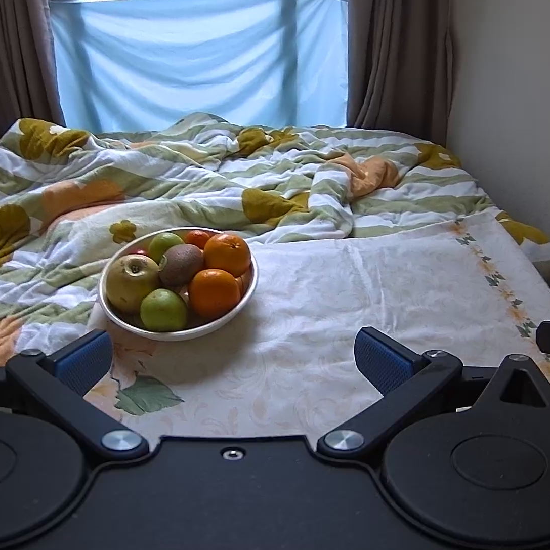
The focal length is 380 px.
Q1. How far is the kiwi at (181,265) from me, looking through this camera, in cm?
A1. Roughly 41.4 centimeters.

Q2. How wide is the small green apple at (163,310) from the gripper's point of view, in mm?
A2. Around 50 millimeters across.

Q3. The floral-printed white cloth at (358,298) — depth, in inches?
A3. The depth is 17.5 inches.

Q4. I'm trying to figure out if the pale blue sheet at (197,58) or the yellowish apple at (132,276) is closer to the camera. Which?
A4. The yellowish apple is in front.

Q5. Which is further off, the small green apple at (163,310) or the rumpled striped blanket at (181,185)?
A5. I think the rumpled striped blanket.

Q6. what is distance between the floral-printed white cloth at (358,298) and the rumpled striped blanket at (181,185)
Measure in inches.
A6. ~27.3 inches

